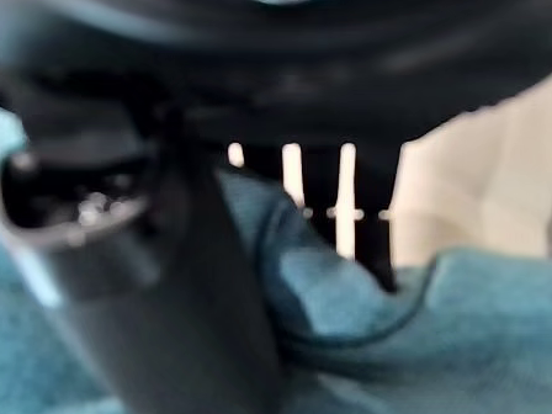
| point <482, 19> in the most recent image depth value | 4.8cm |
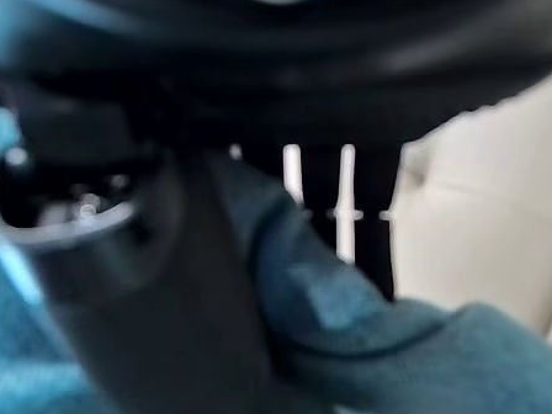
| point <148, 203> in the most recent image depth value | 6.5cm |
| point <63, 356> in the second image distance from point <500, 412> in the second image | 9.9cm |
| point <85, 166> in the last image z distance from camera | 6.8cm |
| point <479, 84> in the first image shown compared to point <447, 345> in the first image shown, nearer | point <479, 84> in the first image shown |
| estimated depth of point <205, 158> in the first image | 7.8cm |
